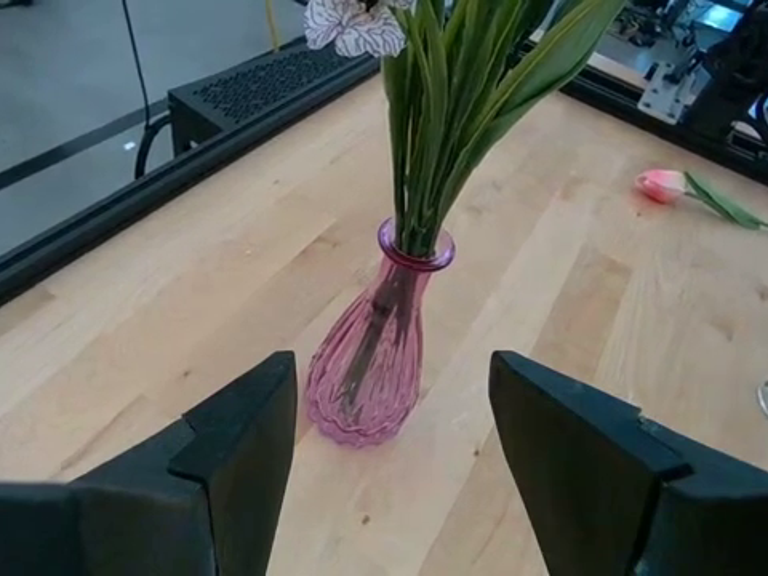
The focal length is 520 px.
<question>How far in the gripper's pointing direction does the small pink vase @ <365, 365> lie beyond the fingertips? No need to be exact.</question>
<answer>0.16 m</answer>
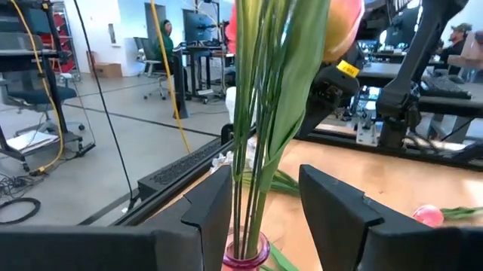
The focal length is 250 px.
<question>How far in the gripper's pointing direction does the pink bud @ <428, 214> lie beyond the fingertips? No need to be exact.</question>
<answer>0.21 m</answer>
